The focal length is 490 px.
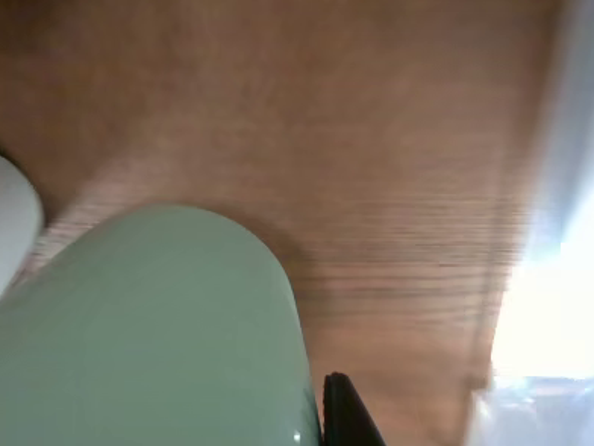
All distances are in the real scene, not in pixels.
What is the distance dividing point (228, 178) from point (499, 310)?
0.468 feet

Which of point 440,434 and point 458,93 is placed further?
point 440,434

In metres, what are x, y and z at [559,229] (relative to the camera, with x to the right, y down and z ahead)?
(0.116, 0.003, 0.212)

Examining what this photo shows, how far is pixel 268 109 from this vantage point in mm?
193

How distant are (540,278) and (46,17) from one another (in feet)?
0.756

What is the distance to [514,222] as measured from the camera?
0.211 meters

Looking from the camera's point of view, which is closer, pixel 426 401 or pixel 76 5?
pixel 76 5

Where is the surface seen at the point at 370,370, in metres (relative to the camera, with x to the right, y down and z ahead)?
(0.038, 0.077, 0.253)

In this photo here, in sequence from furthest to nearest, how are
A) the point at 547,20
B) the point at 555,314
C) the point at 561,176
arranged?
the point at 555,314 > the point at 561,176 > the point at 547,20

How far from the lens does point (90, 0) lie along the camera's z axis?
177 millimetres

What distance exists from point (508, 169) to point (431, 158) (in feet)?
0.109

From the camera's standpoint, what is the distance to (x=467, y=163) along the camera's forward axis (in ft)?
0.657

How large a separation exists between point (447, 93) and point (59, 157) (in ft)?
0.516

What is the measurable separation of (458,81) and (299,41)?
0.062 m

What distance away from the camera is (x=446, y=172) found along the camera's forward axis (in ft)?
0.664

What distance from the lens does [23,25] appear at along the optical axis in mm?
182

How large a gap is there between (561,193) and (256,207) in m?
0.130

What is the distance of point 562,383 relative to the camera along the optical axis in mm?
253

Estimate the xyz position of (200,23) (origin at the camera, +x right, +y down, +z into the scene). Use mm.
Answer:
(-35, -72, 180)

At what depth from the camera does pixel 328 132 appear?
196 mm

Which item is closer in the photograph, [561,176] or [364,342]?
[561,176]

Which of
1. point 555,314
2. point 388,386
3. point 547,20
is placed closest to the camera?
point 547,20

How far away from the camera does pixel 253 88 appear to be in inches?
7.46
